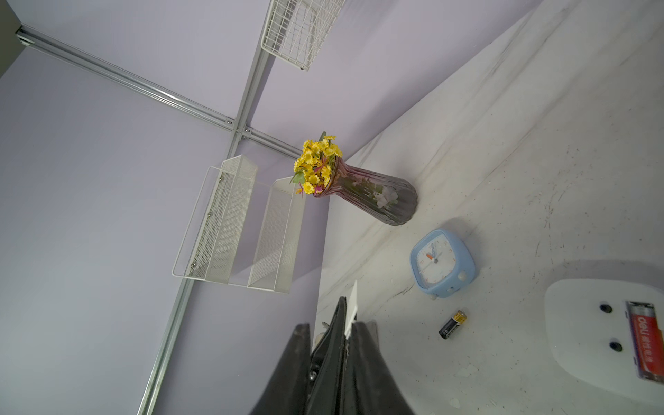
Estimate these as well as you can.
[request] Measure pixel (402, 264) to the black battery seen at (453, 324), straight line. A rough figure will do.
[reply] ~15 cm
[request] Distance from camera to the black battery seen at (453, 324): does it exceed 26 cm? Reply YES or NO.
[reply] YES
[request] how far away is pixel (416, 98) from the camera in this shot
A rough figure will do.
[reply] ~62 cm
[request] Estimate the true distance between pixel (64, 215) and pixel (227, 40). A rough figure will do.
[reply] ~57 cm
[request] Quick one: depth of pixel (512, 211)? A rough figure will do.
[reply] ~34 cm
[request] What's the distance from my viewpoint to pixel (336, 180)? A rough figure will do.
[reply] ~44 cm
